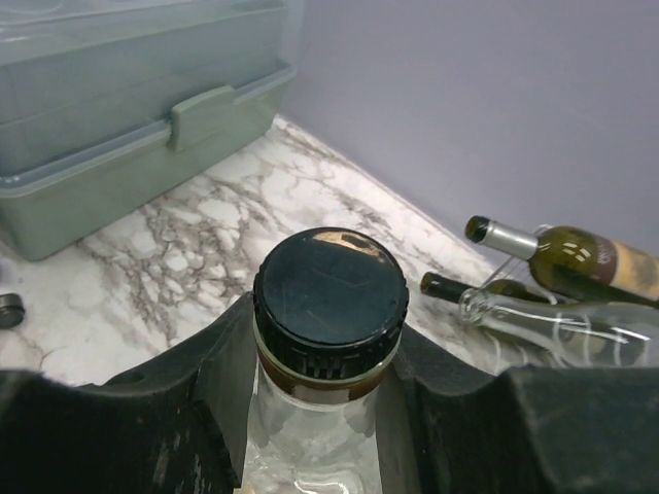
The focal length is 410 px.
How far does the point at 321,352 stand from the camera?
9.0 cm

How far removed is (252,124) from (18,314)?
0.369 metres

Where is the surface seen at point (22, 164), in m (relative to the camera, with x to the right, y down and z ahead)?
(-0.238, -0.066, 0.306)

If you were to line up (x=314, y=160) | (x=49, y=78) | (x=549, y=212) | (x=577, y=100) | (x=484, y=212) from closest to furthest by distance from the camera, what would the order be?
(x=49, y=78) → (x=577, y=100) → (x=549, y=212) → (x=484, y=212) → (x=314, y=160)

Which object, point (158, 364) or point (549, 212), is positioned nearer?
point (158, 364)

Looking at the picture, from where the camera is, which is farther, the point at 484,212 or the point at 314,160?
the point at 314,160

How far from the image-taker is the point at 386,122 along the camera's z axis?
627 millimetres

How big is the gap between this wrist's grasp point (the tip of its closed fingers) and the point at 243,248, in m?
0.352

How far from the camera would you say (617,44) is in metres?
0.438

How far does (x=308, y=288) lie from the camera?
0.325ft

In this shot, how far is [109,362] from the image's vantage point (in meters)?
0.352

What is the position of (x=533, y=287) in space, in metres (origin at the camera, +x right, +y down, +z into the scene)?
(0.235, 0.044, 0.469)

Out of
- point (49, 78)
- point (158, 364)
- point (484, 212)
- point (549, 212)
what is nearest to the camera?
point (158, 364)

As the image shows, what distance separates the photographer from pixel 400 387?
90mm

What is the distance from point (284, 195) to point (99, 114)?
0.273 meters

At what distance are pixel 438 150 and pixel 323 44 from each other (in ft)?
0.787

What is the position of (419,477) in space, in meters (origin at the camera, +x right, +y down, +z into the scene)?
(0.016, 0.042, 0.074)

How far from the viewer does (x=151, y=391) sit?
6.4 centimetres

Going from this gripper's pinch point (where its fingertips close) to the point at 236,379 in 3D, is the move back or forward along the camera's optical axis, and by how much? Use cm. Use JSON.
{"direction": "back", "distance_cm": 4.0}

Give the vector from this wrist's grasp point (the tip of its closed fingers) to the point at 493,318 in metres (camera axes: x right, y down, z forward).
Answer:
(0.147, 0.041, 0.204)

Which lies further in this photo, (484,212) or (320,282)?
(484,212)

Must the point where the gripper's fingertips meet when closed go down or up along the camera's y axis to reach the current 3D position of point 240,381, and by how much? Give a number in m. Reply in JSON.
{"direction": "down", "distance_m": 0.018}

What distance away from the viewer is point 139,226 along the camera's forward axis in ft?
1.494

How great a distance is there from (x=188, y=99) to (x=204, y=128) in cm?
3.7

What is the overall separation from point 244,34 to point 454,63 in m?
0.275

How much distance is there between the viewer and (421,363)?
84mm

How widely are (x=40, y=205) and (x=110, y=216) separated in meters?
0.099
